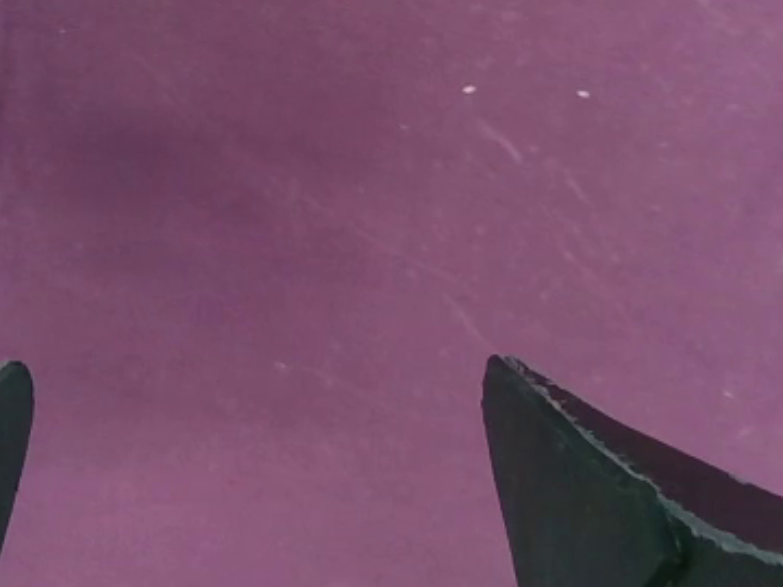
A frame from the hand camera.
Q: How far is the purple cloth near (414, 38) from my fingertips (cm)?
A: about 8.7 centimeters
